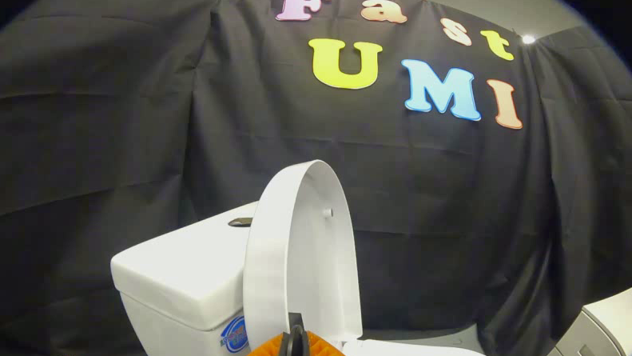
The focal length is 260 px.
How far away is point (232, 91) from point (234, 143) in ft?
0.923

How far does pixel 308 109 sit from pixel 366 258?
0.804 m

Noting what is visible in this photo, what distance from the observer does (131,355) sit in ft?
2.058

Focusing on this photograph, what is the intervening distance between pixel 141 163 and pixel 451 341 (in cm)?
178.1

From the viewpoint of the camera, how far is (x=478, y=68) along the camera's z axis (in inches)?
39.62

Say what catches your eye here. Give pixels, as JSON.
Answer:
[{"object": "black cloth wall", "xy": [61, 132]}, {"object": "tank", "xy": [181, 276]}, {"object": "toilet lid", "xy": [301, 251]}]

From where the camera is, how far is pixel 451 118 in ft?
3.434

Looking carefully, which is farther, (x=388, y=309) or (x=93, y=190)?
(x=388, y=309)

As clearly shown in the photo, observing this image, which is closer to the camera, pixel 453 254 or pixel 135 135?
pixel 135 135

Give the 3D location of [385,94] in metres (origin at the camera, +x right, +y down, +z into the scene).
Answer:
(0.311, -0.445, 1.077)

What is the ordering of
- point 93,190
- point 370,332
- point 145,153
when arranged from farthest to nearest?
1. point 370,332
2. point 145,153
3. point 93,190

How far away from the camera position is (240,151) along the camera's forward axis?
1085 mm

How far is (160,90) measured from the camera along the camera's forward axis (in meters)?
0.871

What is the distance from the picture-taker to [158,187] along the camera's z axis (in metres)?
0.920

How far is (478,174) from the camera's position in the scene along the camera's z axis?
1.040 meters

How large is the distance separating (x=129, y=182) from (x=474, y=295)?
174.2cm

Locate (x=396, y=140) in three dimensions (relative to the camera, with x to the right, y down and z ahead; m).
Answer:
(0.348, -0.197, 1.077)

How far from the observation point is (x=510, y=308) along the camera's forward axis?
91.5cm
